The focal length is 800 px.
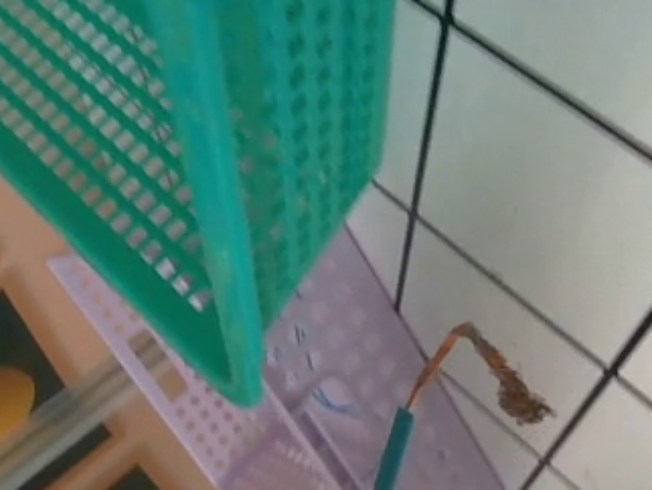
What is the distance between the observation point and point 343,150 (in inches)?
10.71

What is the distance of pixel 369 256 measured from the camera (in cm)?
38.6

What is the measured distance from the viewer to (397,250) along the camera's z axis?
0.36 meters

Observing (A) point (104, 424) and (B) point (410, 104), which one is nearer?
(B) point (410, 104)

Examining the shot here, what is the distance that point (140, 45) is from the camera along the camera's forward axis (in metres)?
0.38

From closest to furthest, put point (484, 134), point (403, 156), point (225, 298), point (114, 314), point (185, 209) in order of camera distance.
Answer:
point (225, 298) < point (484, 134) < point (403, 156) < point (185, 209) < point (114, 314)

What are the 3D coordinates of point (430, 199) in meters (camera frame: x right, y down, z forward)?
(0.041, -0.017, 0.317)

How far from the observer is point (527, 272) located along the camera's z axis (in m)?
0.30

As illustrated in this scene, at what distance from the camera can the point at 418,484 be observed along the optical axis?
1.292 feet

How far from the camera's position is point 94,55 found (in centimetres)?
38.2

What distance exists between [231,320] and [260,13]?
9.2 centimetres

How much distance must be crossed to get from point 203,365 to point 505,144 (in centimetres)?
13.7

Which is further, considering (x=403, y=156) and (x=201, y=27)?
(x=403, y=156)

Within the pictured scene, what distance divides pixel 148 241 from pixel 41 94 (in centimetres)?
10.1

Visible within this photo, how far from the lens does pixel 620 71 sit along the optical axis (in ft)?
0.70

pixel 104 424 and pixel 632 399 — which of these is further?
pixel 104 424

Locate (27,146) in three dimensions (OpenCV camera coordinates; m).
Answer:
(-0.135, -0.044, 0.365)

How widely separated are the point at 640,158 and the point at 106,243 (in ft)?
0.70

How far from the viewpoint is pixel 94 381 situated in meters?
0.90

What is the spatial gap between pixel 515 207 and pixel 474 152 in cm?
2.4

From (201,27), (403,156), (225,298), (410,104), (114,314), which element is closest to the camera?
(201,27)

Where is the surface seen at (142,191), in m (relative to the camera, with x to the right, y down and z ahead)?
(-0.078, -0.022, 0.345)

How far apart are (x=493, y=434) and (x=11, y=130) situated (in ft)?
0.90
